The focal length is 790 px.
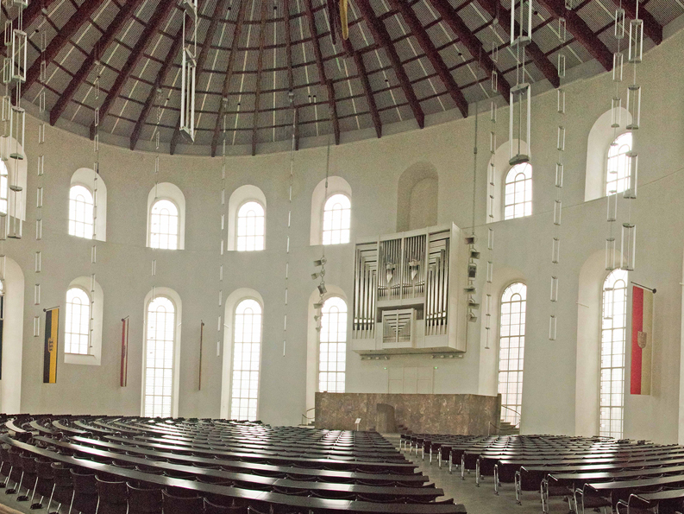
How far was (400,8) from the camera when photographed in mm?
23653

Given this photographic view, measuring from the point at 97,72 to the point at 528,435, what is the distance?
18.4 m

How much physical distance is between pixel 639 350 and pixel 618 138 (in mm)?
6884

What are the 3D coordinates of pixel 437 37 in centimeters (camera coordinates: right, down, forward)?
(306, -700, 2500)

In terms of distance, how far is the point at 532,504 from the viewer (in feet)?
34.3

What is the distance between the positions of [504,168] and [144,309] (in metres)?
14.5

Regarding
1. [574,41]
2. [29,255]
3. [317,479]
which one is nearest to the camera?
[317,479]

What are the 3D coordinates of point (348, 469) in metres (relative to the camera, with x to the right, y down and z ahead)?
(0.09, 2.62, 9.75)

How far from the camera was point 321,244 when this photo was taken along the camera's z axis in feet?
99.1

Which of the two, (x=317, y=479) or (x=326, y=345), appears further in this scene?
(x=326, y=345)

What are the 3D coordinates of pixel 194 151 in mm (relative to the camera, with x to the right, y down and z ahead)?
(-5886, -4220, 32070)

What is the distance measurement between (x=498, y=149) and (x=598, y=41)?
527 cm

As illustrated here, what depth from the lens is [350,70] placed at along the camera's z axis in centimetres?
2764

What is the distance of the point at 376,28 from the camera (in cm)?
2452

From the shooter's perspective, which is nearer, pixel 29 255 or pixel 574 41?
pixel 574 41

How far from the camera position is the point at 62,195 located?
29174 mm

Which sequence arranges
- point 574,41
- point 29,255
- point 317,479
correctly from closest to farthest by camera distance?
1. point 317,479
2. point 574,41
3. point 29,255

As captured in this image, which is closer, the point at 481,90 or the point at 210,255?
the point at 481,90

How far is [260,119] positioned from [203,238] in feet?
17.1

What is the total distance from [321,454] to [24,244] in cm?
1930

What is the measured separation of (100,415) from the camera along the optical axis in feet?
90.5

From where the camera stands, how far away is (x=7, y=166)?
26.9m

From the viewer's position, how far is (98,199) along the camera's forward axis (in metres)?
30.8
